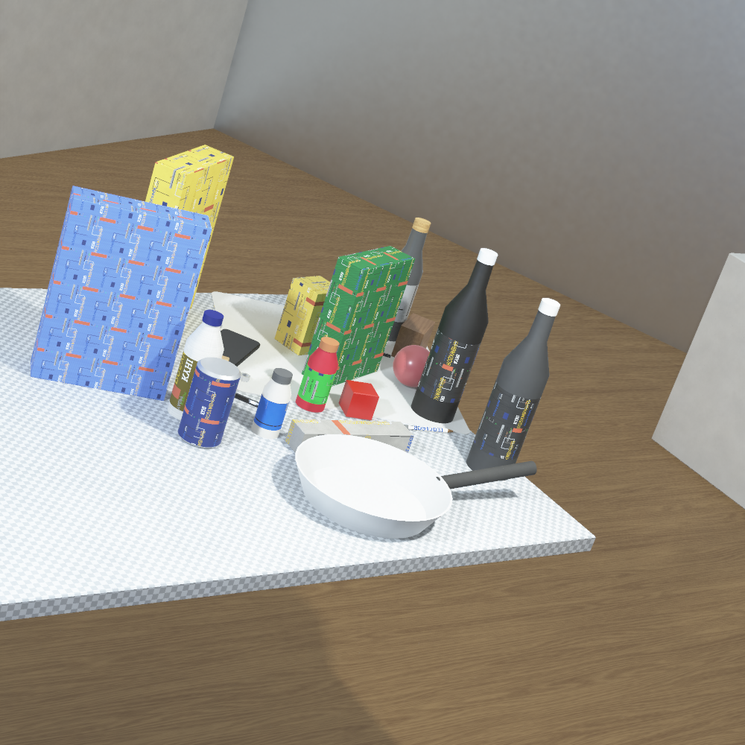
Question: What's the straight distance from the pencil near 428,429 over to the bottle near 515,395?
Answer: about 0.7 ft

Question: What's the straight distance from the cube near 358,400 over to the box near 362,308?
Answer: about 0.5 ft

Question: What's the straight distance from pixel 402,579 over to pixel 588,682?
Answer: about 1.7 ft

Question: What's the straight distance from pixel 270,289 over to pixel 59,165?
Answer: about 3.5 ft

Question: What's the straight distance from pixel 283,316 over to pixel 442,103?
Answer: about 12.1 ft

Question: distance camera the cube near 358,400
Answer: about 8.3 ft

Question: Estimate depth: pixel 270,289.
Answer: about 17.3 ft

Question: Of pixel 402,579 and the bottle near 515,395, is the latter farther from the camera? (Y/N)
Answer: N

